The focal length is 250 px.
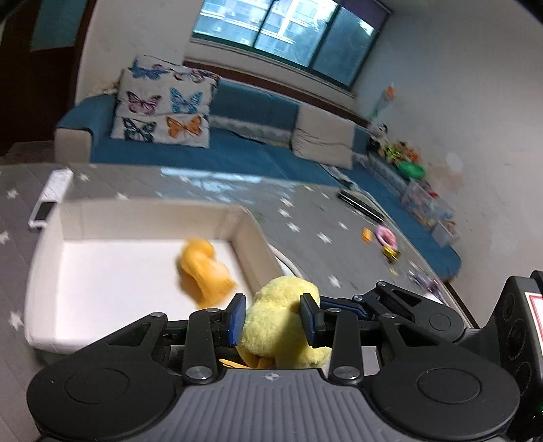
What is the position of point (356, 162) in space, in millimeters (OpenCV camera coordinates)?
(808, -746, 2286)

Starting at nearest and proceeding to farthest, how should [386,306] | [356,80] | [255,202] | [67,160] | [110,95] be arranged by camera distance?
[386,306] → [255,202] → [67,160] → [110,95] → [356,80]

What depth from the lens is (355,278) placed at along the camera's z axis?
1.489 ft

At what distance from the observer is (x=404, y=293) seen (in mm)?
185

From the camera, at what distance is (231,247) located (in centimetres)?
39.4

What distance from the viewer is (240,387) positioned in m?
0.056

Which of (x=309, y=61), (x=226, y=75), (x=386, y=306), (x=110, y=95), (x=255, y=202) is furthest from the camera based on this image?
(x=309, y=61)

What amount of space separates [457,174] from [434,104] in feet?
2.330

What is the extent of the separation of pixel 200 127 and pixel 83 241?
4.206 ft

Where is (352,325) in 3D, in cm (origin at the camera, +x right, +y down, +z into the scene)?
(3.0, 3.2, 8.7)

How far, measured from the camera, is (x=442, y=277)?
55.43 inches

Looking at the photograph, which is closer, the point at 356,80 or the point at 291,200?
the point at 291,200

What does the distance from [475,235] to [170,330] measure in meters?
2.230

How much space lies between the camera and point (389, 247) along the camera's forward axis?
1.884ft

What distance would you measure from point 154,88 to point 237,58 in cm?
113.3

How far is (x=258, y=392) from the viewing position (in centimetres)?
5.5

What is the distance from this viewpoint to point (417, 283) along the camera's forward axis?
1.729 feet

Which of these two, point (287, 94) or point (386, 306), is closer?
point (386, 306)

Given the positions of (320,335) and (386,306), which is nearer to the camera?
(320,335)

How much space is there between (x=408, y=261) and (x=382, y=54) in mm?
2809

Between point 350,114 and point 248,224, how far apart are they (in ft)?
8.186

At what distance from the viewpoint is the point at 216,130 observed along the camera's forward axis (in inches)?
65.11

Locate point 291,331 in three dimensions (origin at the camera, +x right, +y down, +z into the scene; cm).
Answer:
(1.1, 5.5, 14.4)
